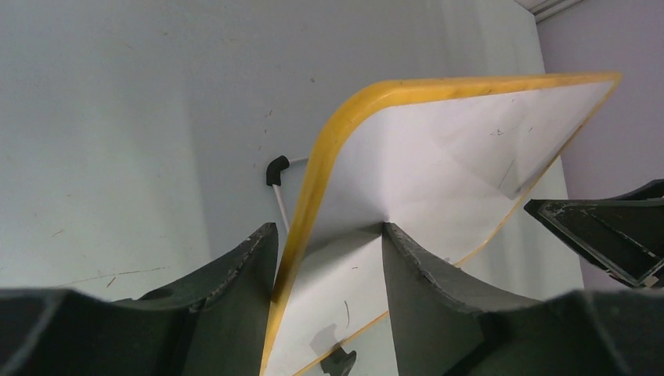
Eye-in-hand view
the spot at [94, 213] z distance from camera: 19 cm
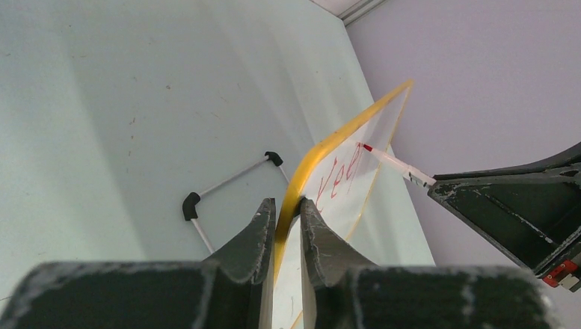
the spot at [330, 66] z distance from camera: 66 cm
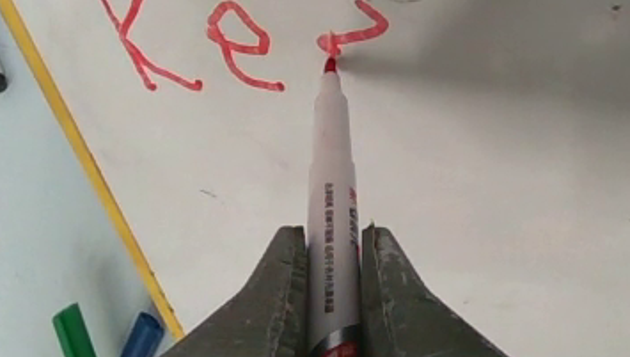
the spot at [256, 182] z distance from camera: 22 cm
